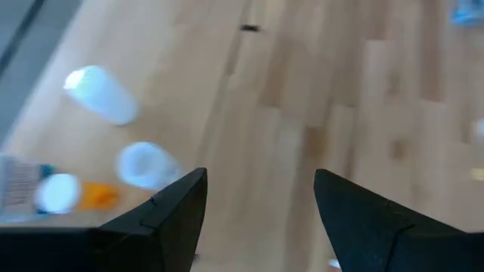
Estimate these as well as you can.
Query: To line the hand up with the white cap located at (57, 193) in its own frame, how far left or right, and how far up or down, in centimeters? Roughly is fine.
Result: 14 centimeters left; 4 centimeters down.
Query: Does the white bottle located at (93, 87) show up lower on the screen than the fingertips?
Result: No.
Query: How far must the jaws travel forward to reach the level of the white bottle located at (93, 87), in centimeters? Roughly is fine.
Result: 10 centimeters.
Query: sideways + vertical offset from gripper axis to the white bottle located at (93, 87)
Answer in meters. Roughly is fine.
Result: 0.13 meters left; 0.03 meters up.
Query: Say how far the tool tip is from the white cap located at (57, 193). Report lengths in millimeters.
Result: 152 millimeters.
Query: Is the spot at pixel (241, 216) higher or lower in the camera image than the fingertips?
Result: Lower.
